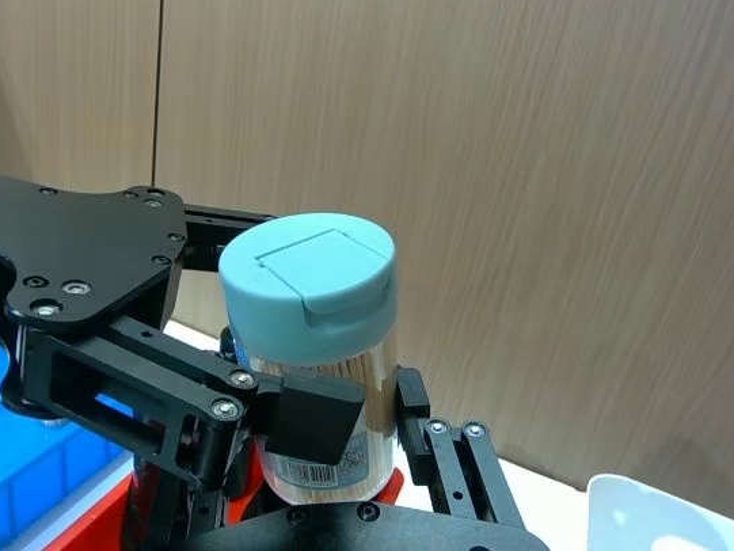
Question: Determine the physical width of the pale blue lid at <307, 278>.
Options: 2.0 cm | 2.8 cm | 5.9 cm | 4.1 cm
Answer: 4.1 cm

